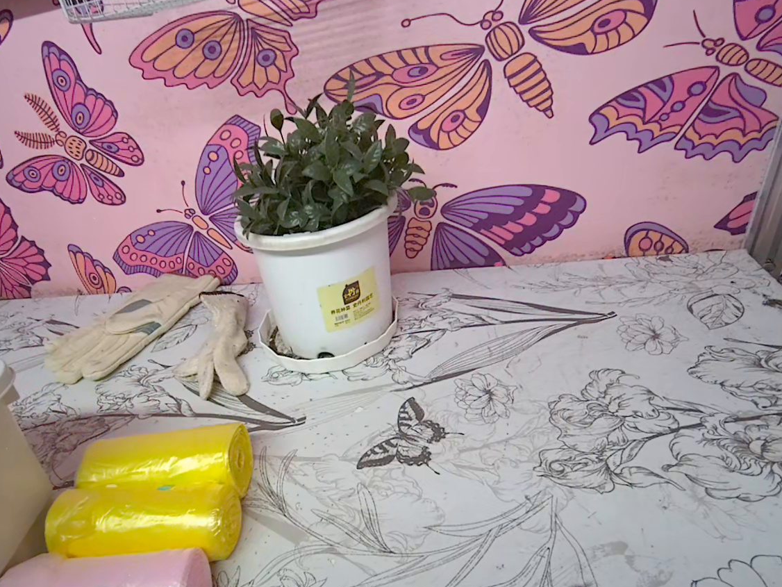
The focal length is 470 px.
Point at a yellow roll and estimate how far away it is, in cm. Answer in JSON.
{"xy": [189, 456], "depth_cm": 36.1}
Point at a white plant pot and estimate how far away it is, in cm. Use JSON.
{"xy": [323, 271], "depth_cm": 44.2}
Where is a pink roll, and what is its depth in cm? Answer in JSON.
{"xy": [161, 586], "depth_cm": 28.3}
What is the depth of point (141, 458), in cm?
37.0
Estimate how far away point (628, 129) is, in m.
0.54
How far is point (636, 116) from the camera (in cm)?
52.8
